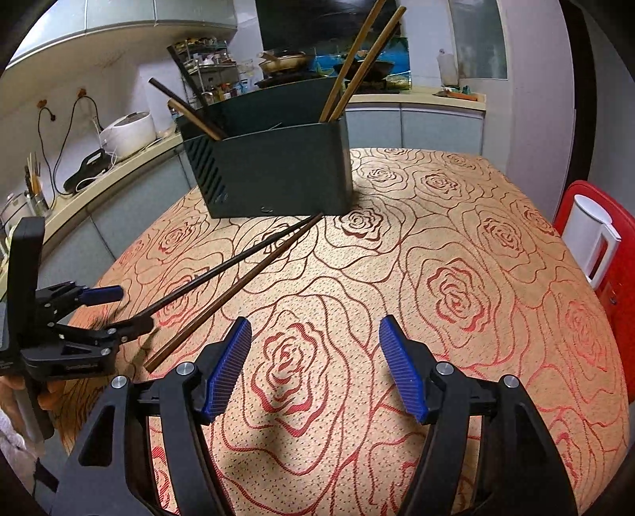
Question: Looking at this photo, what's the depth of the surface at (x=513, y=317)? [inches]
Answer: Approximately 5.7 inches.

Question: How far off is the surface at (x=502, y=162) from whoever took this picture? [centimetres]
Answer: Approximately 65.8 centimetres.

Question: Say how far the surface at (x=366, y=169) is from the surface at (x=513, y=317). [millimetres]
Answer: Approximately 339 millimetres.

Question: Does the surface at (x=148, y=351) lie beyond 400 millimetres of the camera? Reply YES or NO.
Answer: NO.

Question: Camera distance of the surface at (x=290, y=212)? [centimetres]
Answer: Approximately 30.8 centimetres.

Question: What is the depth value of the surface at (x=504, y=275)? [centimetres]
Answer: Approximately 18.0 centimetres.

